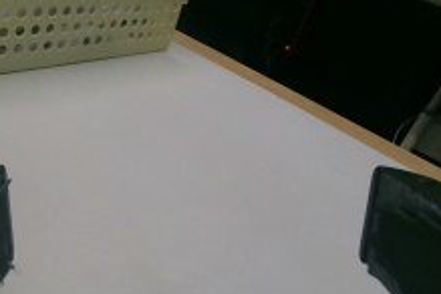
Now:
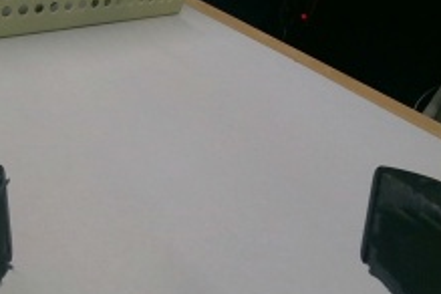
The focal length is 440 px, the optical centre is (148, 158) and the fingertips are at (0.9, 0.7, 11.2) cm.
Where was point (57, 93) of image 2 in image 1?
[51, 129]
